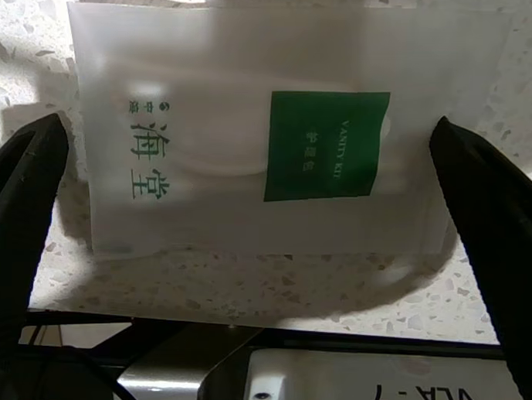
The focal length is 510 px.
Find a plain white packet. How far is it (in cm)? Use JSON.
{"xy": [183, 70], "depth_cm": 11.7}
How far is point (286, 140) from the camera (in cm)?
12.4
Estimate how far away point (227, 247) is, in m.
0.147
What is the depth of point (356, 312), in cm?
16.5
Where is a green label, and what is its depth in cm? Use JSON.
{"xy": [323, 138], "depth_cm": 12.4}
